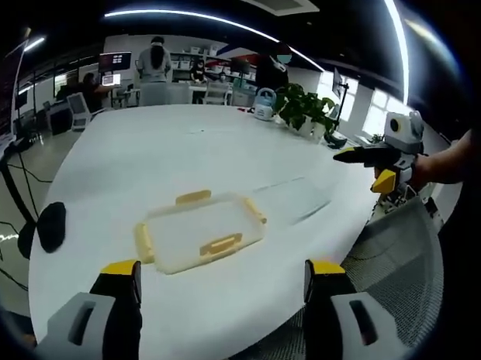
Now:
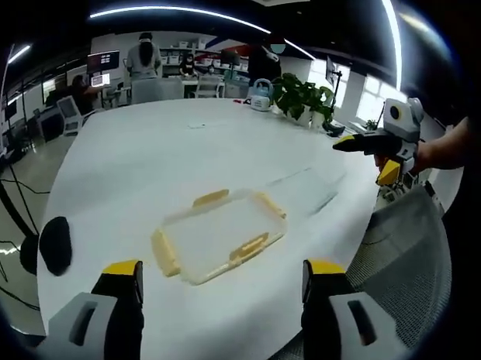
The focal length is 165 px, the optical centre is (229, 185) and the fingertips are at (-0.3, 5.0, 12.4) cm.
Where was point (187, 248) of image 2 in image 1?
[165, 240]
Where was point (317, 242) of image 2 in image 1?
[298, 249]
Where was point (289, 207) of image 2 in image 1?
[273, 213]
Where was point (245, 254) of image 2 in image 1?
[216, 251]
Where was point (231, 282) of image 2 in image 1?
[203, 276]
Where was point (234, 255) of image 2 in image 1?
[204, 250]
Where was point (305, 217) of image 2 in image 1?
[289, 224]
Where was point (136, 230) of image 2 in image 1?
[123, 221]
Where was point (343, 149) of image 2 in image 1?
[343, 160]
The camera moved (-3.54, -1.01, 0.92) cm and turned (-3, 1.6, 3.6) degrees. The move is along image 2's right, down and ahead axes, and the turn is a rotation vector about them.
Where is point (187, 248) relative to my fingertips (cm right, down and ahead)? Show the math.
Same point in image 1: (165, 240)
Lens distortion: too large to triangulate
Estimated depth: about 20.0 cm
Right of the camera: about -5.5 cm
Down from the camera: about 8.2 cm
Offset = (right, down, depth) - fingertips = (-5.5, 8.2, 20.0) - (-0.3, 5.0, 12.4) = (-5.2, 3.2, 7.6) cm
Between the fingers? no
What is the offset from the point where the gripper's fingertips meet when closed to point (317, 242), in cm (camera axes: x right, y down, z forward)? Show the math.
Same point in image 1: (298, 249)
Lens distortion: too large to triangulate
Estimated depth: about 22.9 cm
Right of the camera: about 14.3 cm
Down from the camera: about 9.3 cm
Offset = (right, down, depth) - fingertips = (14.3, 9.3, 22.9) - (-0.3, 5.0, 12.4) = (14.6, 4.3, 10.5) cm
Between the fingers? no
